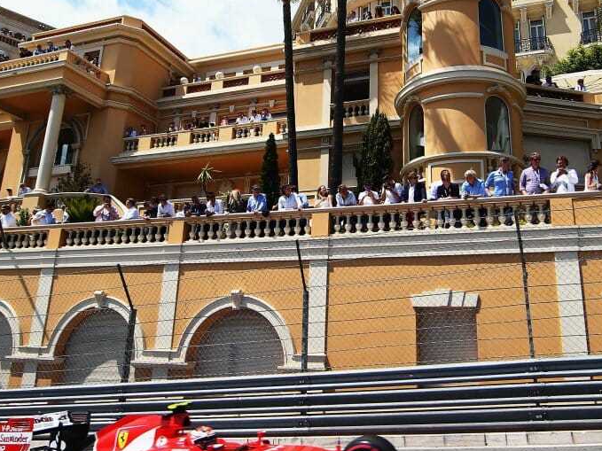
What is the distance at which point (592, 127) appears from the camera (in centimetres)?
2191

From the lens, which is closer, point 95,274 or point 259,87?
point 95,274

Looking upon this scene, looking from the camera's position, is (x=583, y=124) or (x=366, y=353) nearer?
(x=366, y=353)

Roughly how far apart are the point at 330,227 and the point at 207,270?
125 inches

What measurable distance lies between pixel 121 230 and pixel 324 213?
5.64 m

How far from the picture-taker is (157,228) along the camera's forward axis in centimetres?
1550

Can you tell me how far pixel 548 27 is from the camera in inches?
1775

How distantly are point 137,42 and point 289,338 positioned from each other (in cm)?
2186

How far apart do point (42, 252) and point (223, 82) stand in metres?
15.8

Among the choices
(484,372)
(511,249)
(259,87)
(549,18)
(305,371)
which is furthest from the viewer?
(549,18)

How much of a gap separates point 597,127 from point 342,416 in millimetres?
18356

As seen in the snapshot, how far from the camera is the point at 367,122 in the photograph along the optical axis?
23.0m

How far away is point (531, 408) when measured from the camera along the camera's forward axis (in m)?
7.36

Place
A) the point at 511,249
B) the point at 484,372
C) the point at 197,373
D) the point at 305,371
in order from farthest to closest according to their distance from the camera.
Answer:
the point at 197,373 > the point at 511,249 > the point at 305,371 > the point at 484,372

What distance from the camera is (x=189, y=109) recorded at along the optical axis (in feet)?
100

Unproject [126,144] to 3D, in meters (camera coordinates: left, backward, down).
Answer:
(8.07, -28.59, -3.78)

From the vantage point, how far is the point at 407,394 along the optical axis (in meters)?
7.82

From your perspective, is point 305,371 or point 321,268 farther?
point 321,268

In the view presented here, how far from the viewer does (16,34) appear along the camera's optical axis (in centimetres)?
5199

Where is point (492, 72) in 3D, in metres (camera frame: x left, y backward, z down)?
(-5.97, -18.41, -4.78)

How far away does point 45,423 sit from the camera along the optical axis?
21.7 ft

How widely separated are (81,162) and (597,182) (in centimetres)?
2217

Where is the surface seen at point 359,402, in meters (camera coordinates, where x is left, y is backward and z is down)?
(-0.77, -8.00, 2.29)
